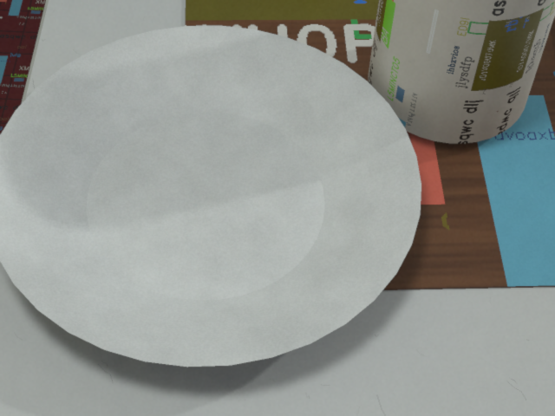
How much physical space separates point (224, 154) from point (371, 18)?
0.379 feet

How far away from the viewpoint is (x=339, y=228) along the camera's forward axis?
0.42 m

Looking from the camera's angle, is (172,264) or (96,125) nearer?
(172,264)

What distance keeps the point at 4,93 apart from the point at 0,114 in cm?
4.9

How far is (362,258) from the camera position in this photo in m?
0.41

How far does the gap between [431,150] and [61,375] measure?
0.19 metres

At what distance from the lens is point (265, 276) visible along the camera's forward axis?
413mm

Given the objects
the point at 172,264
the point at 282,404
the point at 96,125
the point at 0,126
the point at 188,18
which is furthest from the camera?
the point at 0,126

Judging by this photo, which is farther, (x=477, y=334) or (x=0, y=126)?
(x=0, y=126)

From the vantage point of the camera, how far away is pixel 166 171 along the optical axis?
1.456 ft

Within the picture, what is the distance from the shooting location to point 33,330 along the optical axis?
40.1cm

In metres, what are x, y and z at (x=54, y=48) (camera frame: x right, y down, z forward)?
(-0.105, -0.076, 0.493)

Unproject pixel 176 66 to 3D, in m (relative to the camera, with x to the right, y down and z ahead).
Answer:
(-0.045, -0.064, 0.468)

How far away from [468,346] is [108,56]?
7.89 inches

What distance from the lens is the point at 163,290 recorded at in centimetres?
40.8

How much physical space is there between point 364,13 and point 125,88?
0.13m

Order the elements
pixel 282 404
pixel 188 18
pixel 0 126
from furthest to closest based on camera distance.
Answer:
pixel 0 126, pixel 188 18, pixel 282 404

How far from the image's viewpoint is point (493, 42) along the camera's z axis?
1.341 feet

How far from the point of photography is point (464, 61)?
417 mm

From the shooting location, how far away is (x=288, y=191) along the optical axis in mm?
439

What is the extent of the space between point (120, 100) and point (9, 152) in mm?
57

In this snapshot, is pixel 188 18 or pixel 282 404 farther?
pixel 188 18

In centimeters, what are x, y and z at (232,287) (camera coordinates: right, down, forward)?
(-1.8, 3.1, 41.0)
